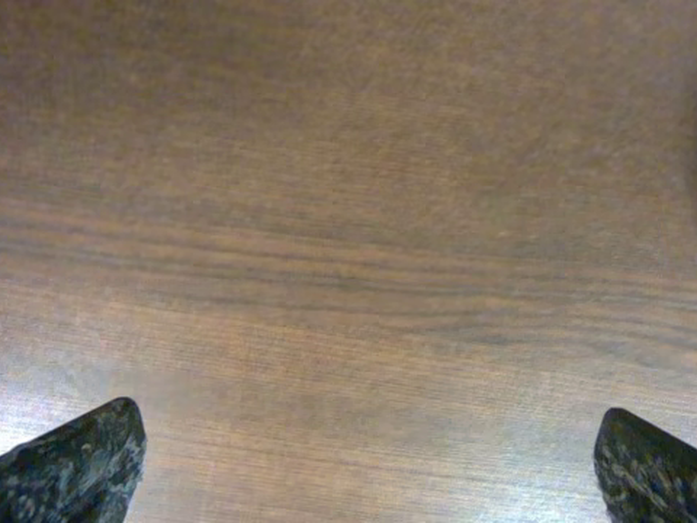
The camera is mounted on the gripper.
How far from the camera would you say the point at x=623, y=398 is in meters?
0.206
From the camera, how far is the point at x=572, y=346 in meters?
0.206
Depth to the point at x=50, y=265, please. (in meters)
0.205
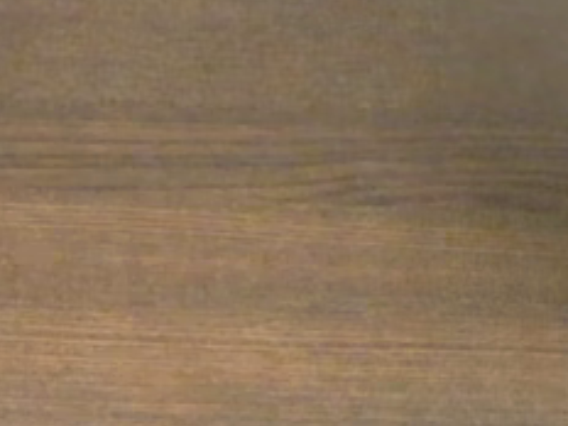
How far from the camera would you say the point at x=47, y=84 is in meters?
0.343
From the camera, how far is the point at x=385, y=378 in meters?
0.318
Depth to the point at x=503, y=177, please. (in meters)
0.359
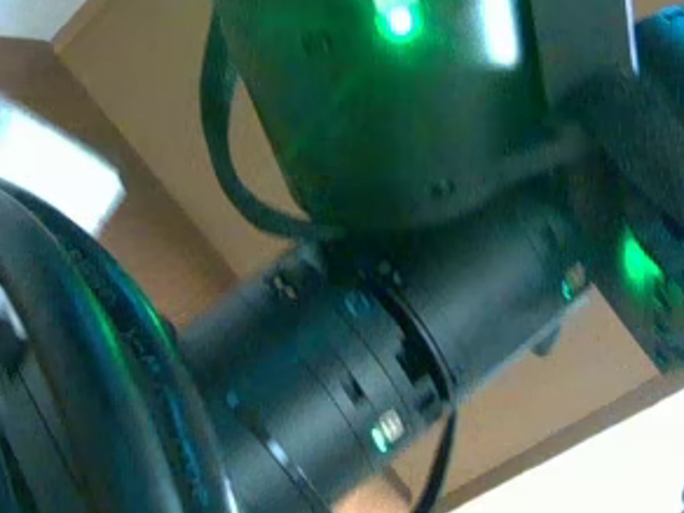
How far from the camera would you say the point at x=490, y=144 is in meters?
0.154
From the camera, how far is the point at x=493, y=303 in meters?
0.177
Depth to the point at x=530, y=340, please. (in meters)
0.188
